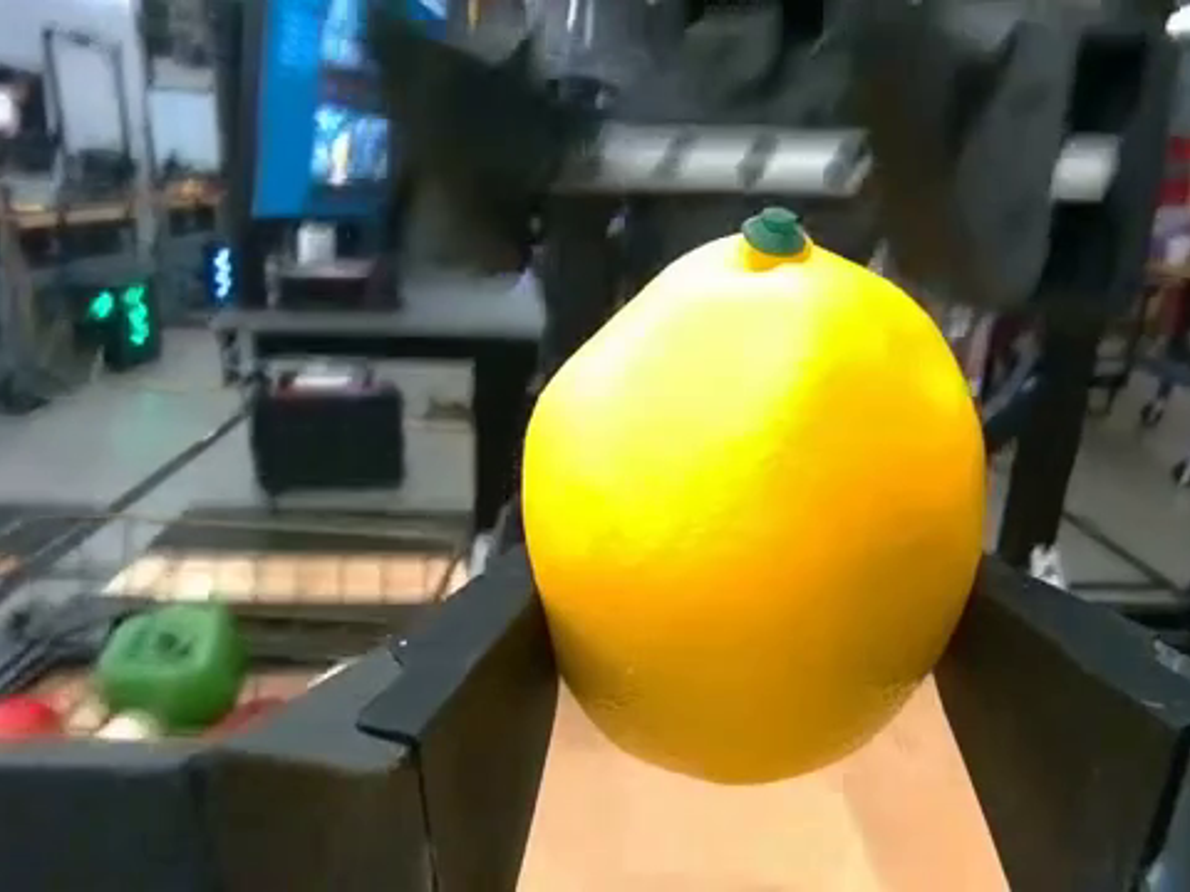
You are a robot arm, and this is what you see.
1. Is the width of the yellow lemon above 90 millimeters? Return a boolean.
False
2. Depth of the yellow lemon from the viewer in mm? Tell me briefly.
Roughly 74 millimeters from the viewpoint.
